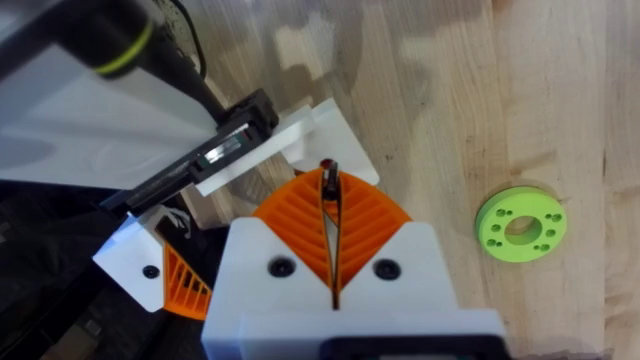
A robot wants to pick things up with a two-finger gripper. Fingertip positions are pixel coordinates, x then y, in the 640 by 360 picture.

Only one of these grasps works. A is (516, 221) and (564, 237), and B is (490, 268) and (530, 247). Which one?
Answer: A

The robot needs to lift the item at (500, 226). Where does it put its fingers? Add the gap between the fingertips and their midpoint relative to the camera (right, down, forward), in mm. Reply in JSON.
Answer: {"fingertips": [[472, 245], [512, 223]], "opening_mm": 50, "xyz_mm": [191, 68, 416]}

